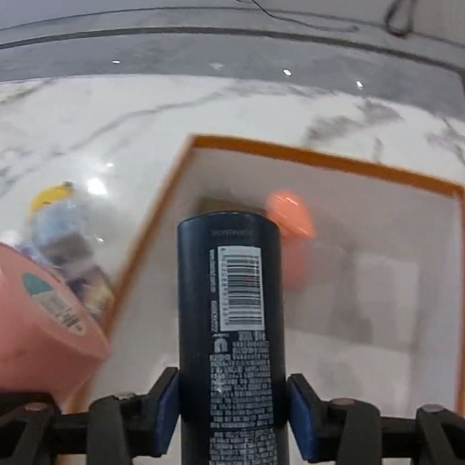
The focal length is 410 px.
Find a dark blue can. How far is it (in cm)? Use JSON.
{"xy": [231, 309], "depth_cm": 13.3}
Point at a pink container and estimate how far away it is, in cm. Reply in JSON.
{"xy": [12, 331], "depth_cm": 10.7}
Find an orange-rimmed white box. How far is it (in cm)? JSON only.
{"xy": [464, 298], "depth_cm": 22.8}
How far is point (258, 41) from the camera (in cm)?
128.5
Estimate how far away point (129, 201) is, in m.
0.426
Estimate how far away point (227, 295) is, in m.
0.134
